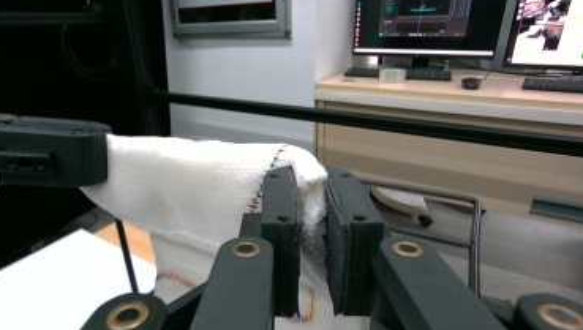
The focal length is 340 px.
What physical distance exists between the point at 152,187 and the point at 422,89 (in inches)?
50.08

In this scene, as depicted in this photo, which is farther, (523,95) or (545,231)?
(545,231)

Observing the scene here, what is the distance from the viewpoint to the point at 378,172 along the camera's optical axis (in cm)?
143.6

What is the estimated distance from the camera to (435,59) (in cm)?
156.5

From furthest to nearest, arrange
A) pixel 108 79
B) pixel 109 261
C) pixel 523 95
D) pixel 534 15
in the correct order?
pixel 108 79 → pixel 534 15 → pixel 523 95 → pixel 109 261

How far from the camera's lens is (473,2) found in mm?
1398

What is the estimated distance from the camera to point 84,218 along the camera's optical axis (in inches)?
68.81

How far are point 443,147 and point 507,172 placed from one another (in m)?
0.221

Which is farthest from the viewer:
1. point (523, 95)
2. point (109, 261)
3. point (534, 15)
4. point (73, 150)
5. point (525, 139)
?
point (534, 15)

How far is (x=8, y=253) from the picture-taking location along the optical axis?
4.582ft

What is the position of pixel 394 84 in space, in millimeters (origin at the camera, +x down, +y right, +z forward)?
(-311, 396, 1351)

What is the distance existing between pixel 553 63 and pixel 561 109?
370 millimetres

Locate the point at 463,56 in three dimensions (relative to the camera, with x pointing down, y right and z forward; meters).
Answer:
(-0.458, 0.723, 1.479)

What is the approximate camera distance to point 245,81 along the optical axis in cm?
154.0

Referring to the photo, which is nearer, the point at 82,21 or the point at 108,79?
the point at 82,21

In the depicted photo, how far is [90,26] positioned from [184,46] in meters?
0.400

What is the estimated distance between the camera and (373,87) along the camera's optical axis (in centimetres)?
131.3

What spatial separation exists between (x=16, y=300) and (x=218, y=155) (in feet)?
1.795

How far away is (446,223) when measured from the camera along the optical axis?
1734mm

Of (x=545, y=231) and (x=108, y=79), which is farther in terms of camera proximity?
(x=545, y=231)

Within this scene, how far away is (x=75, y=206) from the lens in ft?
5.339

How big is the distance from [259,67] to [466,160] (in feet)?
2.934

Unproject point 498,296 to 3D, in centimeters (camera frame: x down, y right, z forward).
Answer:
(49.5, 77.7, 130.5)
